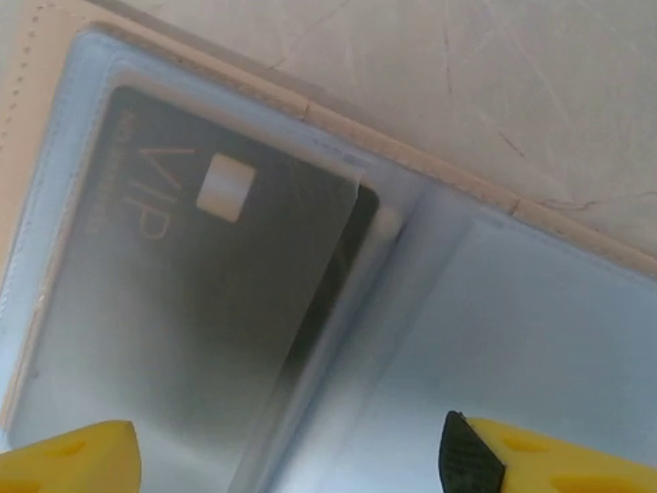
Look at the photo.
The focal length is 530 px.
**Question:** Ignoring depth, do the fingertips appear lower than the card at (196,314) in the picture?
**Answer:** Yes.

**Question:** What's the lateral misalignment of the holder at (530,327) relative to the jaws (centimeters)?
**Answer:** Estimate: 4.6 cm right.

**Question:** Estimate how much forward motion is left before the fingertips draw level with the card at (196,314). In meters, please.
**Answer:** Estimated 0.021 m.

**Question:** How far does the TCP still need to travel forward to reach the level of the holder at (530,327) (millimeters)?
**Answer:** About 15 mm along the axis.

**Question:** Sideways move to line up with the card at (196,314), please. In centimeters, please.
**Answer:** My estimate is 1.9 cm left.

